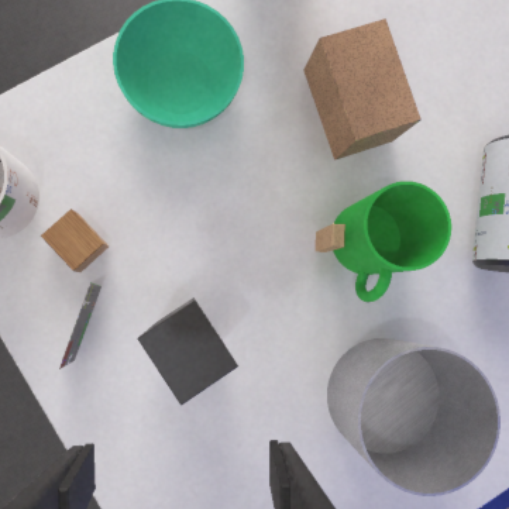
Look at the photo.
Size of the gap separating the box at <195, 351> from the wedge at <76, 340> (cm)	6
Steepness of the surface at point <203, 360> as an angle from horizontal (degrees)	0
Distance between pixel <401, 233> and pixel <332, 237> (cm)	10
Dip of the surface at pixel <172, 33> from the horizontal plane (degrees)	53
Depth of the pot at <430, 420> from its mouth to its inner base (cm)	9
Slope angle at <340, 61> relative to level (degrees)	0
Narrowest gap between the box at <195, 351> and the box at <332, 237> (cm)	12
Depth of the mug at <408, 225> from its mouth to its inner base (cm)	9
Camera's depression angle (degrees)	81
